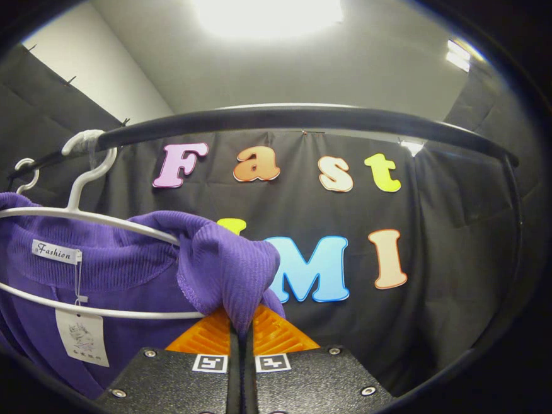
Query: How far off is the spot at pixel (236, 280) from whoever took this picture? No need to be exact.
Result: ~11 centimetres
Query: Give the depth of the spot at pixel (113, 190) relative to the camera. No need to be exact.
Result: ~81 centimetres
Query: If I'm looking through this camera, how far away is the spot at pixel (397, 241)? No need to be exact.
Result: ~80 centimetres
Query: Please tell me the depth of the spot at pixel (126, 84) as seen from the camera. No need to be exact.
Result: ~121 centimetres
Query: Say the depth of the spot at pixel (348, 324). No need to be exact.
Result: ~65 centimetres
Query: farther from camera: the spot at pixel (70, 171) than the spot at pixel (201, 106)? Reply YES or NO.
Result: NO
